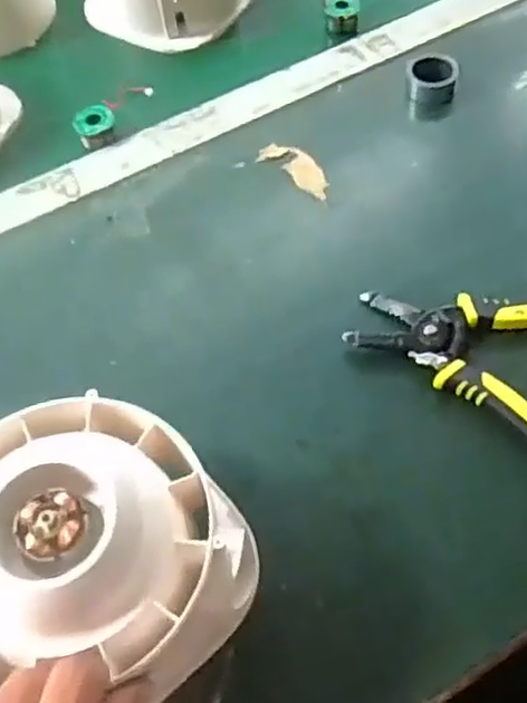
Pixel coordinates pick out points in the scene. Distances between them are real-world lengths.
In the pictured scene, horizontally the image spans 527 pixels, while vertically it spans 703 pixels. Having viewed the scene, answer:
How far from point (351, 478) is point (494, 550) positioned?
84 millimetres

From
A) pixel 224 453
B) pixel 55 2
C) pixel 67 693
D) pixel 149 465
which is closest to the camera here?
pixel 67 693

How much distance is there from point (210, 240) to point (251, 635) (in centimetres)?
26.3

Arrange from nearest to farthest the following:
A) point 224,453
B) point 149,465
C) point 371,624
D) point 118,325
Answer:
1. point 149,465
2. point 371,624
3. point 224,453
4. point 118,325

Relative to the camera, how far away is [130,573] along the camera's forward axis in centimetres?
31.6

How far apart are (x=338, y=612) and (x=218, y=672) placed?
66mm

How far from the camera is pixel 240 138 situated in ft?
1.874

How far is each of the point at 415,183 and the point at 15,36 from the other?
0.360 m

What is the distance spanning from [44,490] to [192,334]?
0.180 meters

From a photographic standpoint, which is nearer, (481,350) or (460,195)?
(481,350)

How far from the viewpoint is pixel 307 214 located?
1.720 ft

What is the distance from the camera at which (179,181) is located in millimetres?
551

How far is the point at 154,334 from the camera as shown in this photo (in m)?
0.481

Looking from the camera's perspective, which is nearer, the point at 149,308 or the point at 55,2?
the point at 149,308

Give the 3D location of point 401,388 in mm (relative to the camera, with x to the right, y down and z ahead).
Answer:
(81, 22, 440)

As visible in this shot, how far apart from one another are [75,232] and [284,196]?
14.9 cm

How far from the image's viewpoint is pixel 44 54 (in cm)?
64.8

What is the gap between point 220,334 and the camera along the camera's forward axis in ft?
1.562

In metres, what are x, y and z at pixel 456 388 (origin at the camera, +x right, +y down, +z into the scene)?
(0.112, 0.022, 0.433)

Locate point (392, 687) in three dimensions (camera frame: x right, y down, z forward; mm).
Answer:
(62, 162, 364)

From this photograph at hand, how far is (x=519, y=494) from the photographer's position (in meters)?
0.406

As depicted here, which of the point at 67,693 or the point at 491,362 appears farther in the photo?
the point at 491,362

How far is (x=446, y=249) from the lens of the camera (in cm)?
49.2
